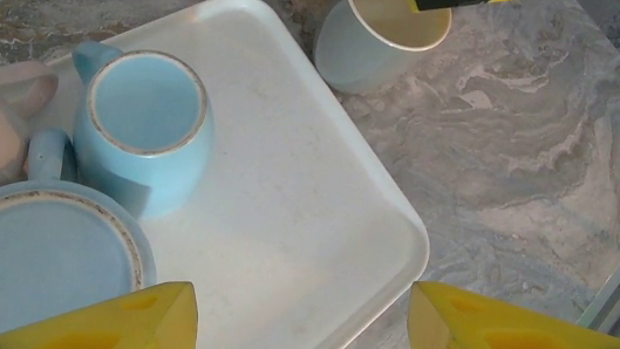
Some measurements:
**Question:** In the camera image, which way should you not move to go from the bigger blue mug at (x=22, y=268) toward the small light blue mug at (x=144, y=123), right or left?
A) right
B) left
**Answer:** B

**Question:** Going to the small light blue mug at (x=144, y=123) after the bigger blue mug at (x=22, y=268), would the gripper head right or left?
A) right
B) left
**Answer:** A

